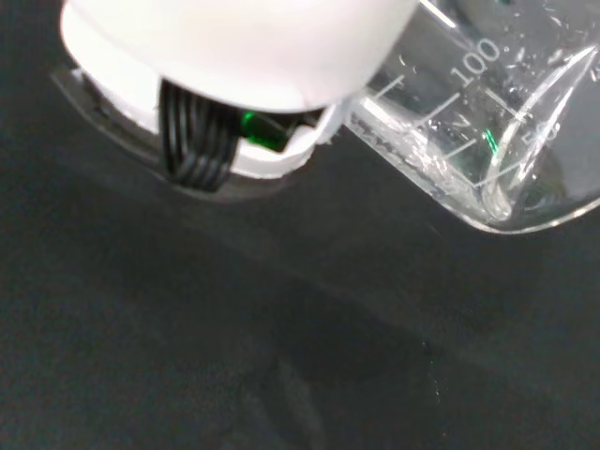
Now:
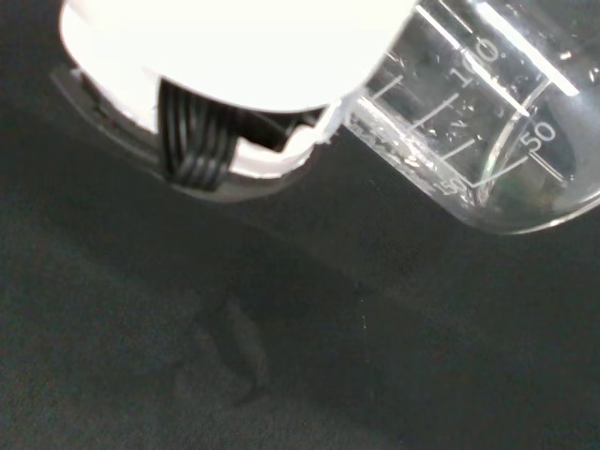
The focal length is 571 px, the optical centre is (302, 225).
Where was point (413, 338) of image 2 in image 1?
[499, 409]
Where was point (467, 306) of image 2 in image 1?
[564, 370]
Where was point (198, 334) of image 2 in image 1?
[247, 397]
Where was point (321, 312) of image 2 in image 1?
[384, 375]
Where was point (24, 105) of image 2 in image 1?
[83, 169]
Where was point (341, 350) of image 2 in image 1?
[411, 420]
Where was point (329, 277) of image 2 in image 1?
[392, 335]
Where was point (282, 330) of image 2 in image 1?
[340, 395]
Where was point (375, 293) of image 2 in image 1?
[447, 354]
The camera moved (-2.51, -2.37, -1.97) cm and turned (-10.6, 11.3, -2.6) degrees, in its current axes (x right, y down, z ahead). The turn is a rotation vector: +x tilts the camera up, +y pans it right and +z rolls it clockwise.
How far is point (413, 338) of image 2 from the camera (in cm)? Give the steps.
Same point in image 1: (499, 409)
Lens distortion: small
With the camera's turn undone = (499, 409) rotated by (10.6, -11.3, 2.6) degrees = (369, 298)
Parallax in x = 369 - 413 = -44 px
Pixels from centre = 369 - 302 = 67 px
Depth = (focal length * move right - pixels from centre * move ahead) / parallax = (571 * (-2.51) - 67 * (-1.97)) / (-44) = (-1433.21 - (-131.99)) / (-44) = -1301.22 / (-44) = 29.6 cm
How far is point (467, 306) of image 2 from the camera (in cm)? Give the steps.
Same point in image 1: (564, 370)
Lens distortion: small
With the camera's turn undone = (564, 370) rotated by (10.6, -11.3, 2.6) degrees = (428, 264)
Parallax in y = 264 - 306 = -42 px
Pixels from centre = 264 - 225 = 39 px
Depth = (focal length * move down - pixels from centre * move ahead) / parallax = (571 * (-2.37) - 39 * (-1.97)) / (-42) = (-1353.27 - (-76.83)) / (-42) = -1276.44 / (-42) = 30.4 cm
